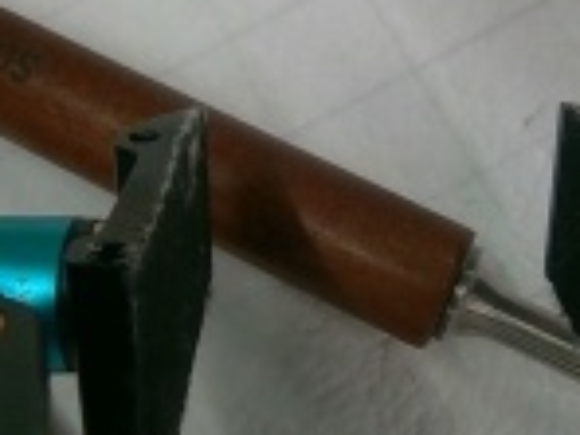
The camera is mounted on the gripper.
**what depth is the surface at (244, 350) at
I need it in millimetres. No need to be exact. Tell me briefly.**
128 mm from the camera.

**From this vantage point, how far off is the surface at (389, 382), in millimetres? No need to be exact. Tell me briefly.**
Depth: 125 mm.

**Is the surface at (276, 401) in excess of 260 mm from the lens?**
No

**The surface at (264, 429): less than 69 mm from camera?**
No

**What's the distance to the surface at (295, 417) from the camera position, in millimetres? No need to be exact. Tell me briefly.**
That's 125 mm.

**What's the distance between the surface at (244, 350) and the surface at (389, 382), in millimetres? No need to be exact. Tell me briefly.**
They're about 22 mm apart.

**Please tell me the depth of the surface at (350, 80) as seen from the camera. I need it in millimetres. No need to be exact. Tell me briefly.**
It's 135 mm away.

